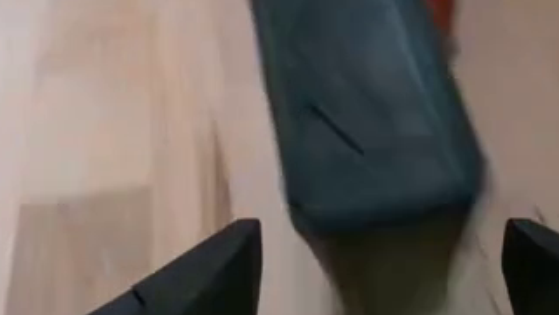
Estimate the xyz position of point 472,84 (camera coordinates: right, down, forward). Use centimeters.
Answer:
(6.4, -2.4, 18.2)

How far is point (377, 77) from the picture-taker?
0.093m

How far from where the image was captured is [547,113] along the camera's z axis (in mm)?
172

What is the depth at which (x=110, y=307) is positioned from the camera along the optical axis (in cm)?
7.2

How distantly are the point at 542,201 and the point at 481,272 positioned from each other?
29 millimetres

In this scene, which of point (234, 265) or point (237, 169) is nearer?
point (234, 265)

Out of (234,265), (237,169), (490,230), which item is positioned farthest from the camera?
(237,169)

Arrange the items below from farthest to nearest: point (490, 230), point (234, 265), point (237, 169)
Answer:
point (237, 169) → point (490, 230) → point (234, 265)

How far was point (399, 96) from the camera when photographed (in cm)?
9.0

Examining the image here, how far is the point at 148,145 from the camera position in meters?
0.193

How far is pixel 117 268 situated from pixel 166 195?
0.026 metres

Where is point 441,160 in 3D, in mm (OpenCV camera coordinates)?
(25, 1, 84)

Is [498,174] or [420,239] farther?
[498,174]

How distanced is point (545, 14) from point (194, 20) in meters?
0.127

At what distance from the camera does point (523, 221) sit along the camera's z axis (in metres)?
0.098

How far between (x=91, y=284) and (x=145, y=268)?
17 mm

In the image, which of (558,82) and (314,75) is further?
(558,82)

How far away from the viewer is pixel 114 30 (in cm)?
22.0

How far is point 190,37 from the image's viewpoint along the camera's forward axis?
0.211 m

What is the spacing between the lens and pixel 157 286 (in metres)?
0.077

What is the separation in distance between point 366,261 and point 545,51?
122 mm

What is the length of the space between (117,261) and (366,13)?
115 mm

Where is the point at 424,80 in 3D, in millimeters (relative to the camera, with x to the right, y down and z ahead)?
(24, -13, 91)
